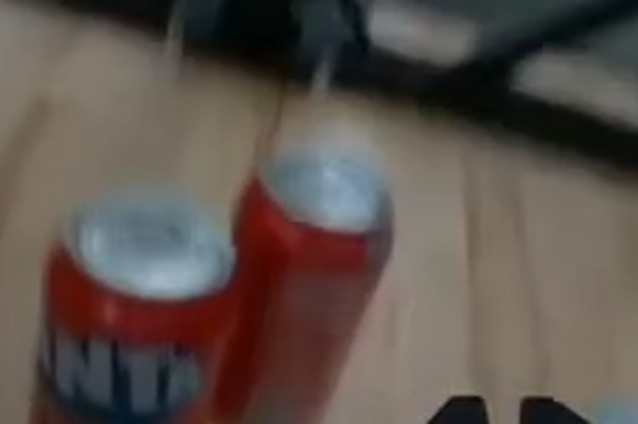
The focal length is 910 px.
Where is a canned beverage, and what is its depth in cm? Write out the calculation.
Pixel: (141, 304)
Endpoints: (40, 351), (213, 370)
Size in pixels = sqrt((213 - 40)^2 + (370 - 351)^2) = 174 px
Real size: about 5.5 cm
Distance = focal length * real size / size in pixels = 910 * 5.5 / 174 = 28.8 cm
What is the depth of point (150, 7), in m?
0.671
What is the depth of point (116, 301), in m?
0.280
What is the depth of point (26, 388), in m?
0.388
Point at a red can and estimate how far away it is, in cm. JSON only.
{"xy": [316, 206], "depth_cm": 35.4}
